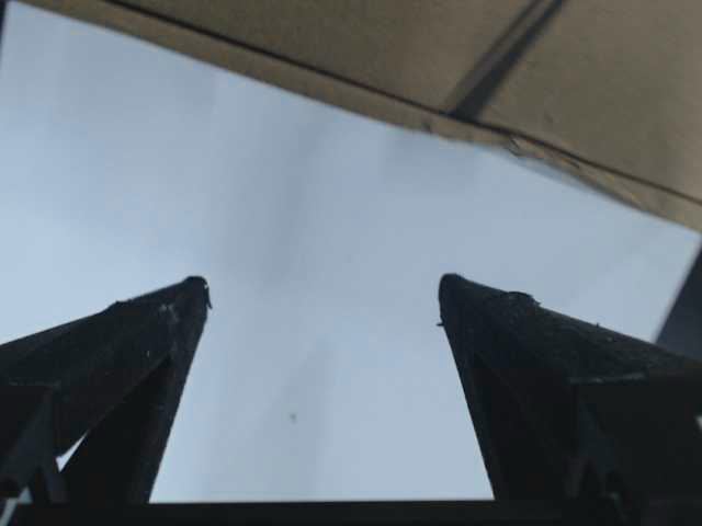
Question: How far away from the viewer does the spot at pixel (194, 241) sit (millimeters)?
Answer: 211 mm

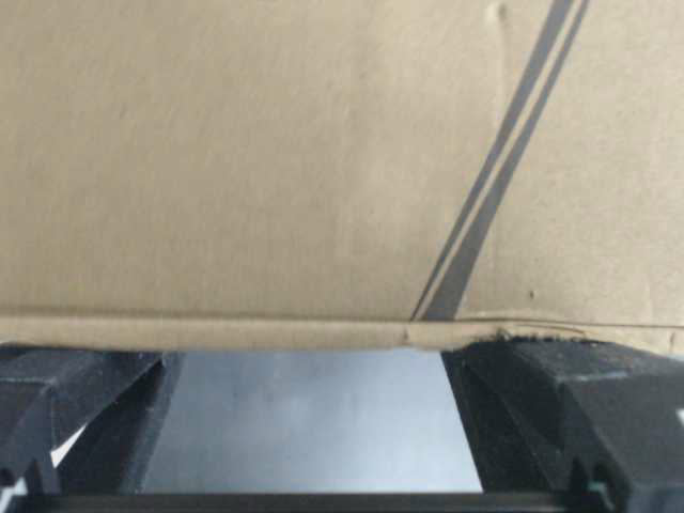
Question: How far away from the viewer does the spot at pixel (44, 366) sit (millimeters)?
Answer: 100 mm

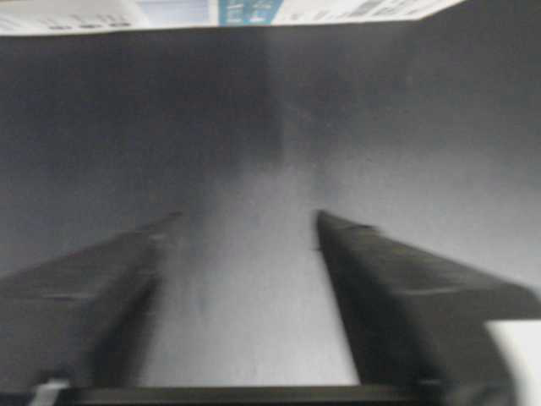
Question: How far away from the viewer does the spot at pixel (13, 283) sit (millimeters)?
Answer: 102 mm

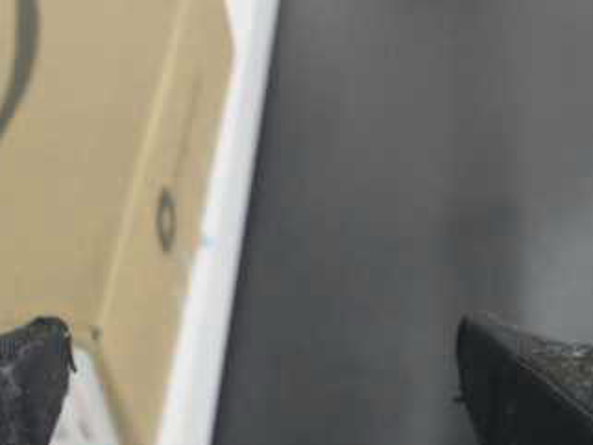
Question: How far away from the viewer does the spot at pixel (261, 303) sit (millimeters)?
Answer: 519 mm

